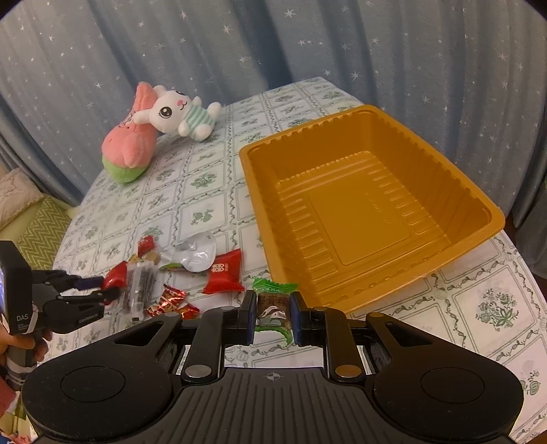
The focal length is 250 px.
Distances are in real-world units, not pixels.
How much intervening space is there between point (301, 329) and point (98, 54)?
1.066 m

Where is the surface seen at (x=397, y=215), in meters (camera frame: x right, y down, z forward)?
(0.148, -0.025, 0.277)

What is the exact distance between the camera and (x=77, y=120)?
78.5cm

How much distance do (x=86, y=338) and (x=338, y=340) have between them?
0.411 metres

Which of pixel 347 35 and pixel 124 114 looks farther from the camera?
pixel 124 114

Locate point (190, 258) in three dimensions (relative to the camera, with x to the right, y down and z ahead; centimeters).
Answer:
(-10.0, 2.7, 29.9)

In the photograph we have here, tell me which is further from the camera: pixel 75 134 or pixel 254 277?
pixel 75 134

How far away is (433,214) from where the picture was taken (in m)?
0.252

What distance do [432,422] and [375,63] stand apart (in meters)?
0.872

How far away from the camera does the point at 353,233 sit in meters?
0.282

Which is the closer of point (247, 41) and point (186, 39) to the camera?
point (247, 41)

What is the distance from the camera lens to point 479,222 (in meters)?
0.183

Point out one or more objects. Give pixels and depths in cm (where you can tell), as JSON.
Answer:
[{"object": "green-and-brown candy", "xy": [273, 287]}, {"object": "orange tray", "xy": [376, 113], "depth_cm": 31.5}]

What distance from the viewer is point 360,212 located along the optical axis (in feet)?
0.974

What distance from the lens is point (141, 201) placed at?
18.85 inches

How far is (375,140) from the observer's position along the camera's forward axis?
0.338 metres

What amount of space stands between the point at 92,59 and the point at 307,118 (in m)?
0.846

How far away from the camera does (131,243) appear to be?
0.404 m
